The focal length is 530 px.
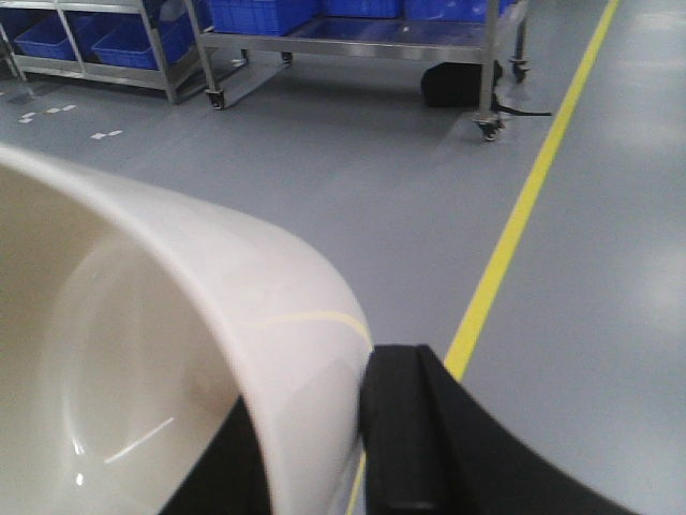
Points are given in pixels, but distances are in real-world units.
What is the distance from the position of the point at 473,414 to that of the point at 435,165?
206.6cm

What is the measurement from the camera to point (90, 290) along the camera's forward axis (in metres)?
0.161

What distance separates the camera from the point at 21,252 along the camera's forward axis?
0.148 m

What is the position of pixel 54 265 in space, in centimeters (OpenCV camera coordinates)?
(-8.2, 0.7, 15.4)

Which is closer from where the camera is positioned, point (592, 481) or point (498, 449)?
point (498, 449)

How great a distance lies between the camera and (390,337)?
1.403 metres

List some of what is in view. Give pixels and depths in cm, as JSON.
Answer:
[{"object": "white bin", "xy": [162, 323], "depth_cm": 16.3}]

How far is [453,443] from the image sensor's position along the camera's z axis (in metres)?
0.077

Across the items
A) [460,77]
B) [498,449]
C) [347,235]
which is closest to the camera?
[498,449]

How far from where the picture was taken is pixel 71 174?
9.7 cm

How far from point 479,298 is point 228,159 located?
1.323m

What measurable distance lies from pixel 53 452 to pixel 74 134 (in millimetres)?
2933

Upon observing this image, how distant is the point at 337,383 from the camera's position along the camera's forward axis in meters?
0.098

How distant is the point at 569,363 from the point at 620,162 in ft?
3.354

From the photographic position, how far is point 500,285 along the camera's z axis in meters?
1.519

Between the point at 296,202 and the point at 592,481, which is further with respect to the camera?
the point at 296,202

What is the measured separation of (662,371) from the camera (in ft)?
4.064

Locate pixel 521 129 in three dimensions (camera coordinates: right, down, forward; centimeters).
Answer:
(77.5, -46.8, 225.8)
